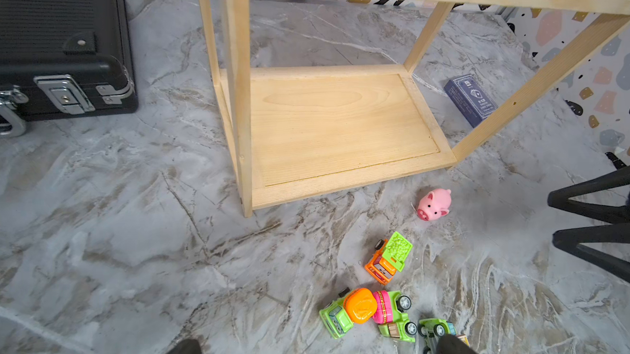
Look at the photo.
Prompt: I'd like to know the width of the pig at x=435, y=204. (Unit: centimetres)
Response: 3.9

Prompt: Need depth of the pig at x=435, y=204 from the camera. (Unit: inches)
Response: 12.0

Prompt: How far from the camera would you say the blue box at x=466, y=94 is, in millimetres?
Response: 417

